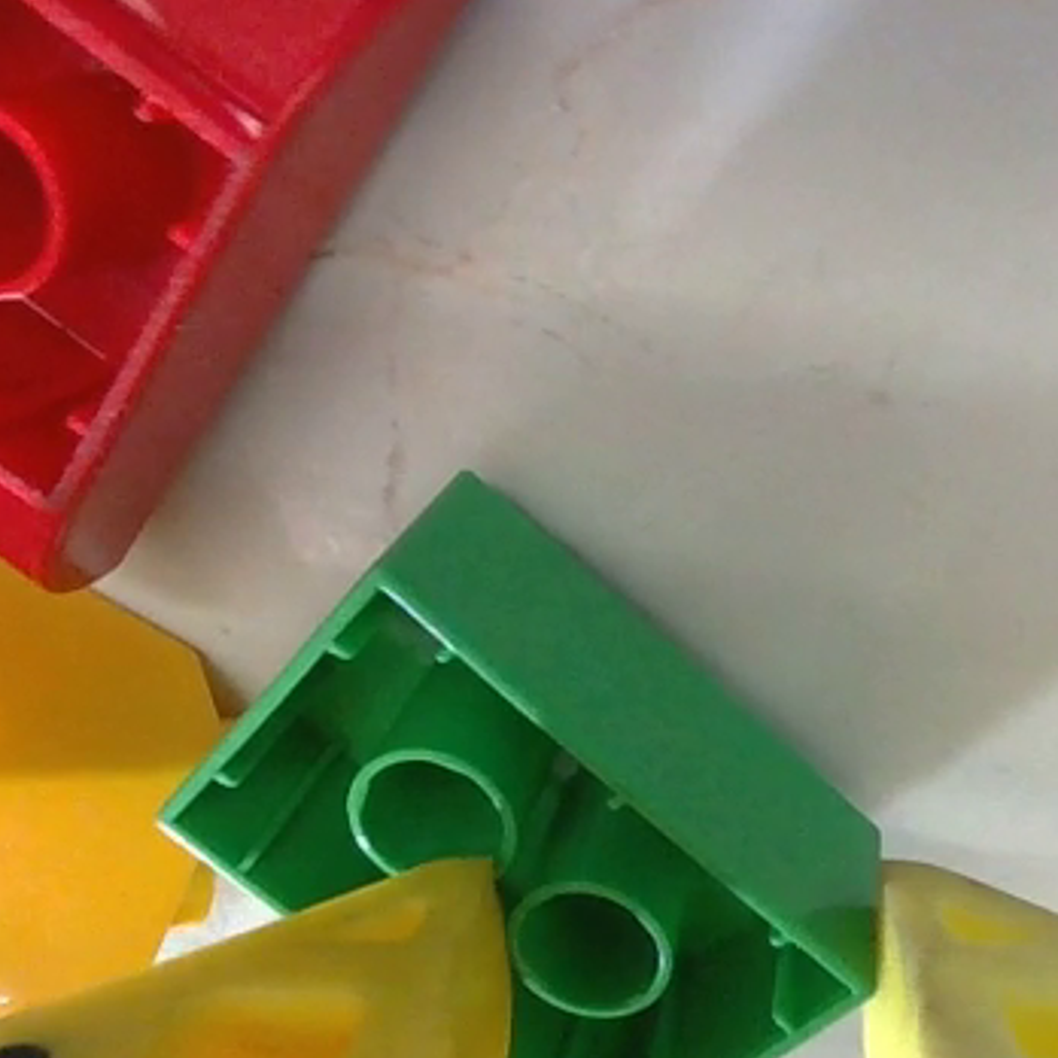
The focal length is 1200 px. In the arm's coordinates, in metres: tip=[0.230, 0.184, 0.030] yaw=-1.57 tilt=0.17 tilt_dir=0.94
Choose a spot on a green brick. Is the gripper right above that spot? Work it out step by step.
Green brick: pixel (487, 706)
Spot straight below the gripper: (686, 922)
Error right in the picture ≈ -0.016 m
Error up in the picture ≈ 0.017 m
Picture right, in the arm's axes = (cos(yaw), sin(yaw)) = (cos(-1.57), sin(-1.57)) = (0.001, -1.000)
Picture up, in the arm's axes = (-sin(yaw), cos(yaw)) = (1.000, 0.001)
Move = error right × picture right + error up × picture up = -0.016 × (0.001, -1.000) + 0.017 × (1.000, 0.001) = (0.017, 0.016) m
Target = tip + move = (0.230, 0.184) + (0.017, 0.016) = (0.247, 0.200) m
Distance to move = √(0.017² + 0.016²) = 0.023 m
Lined up (within 0.02 m)? 0.023 ≥ 0.02, so no
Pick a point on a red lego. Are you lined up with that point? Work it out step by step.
Red lego: pixel (89, 25)
Spot straight below the gripper: (686, 922)
Error right in the picture ≈ -0.036 m
Error up in the picture ≈ 0.066 m
Picture right, in the arm's axes = (cos(yaw), sin(yaw)) = (cos(-1.57), sin(-1.57)) = (0.001, -1.000)
Picture up, in the arm's axes = (-sin(yaw), cos(yaw)) = (1.000, 0.001)
Move = error right × picture right + error up × picture up = -0.036 × (0.001, -1.000) + 0.066 × (1.000, 0.001) = (0.066, 0.036) m
Target = tip + move = (0.230, 0.184) + (0.066, 0.036) = (0.296, 0.220) m
Distance to move = √(0.066² + 0.036²) = 0.075 m
Lined up (within 0.02 m)? 0.075 ≥ 0.02, so no
